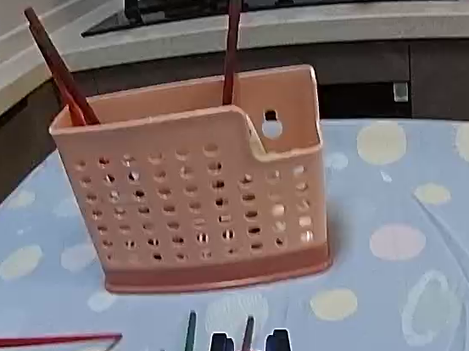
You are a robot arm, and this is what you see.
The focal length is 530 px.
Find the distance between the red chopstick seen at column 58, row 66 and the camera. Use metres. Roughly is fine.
Around 0.37m.
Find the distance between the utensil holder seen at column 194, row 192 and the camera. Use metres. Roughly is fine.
Around 0.36m.
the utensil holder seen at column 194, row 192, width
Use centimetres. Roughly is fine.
It's about 18cm across.
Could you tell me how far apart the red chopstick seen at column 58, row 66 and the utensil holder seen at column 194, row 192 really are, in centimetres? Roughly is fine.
14cm or so.
